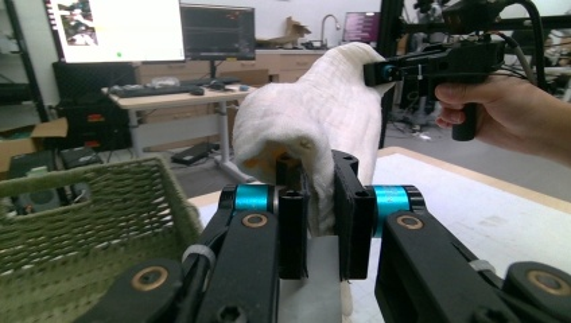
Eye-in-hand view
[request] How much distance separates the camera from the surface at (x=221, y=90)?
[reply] Around 172.6 cm.
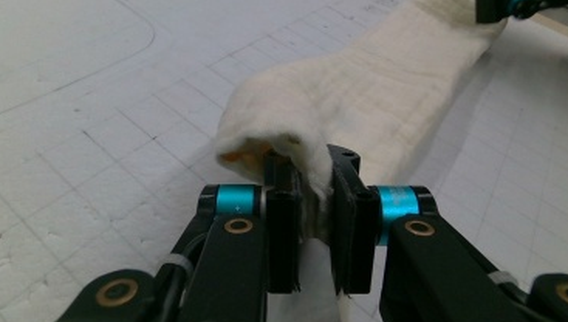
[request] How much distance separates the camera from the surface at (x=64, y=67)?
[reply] Around 17.6 cm.
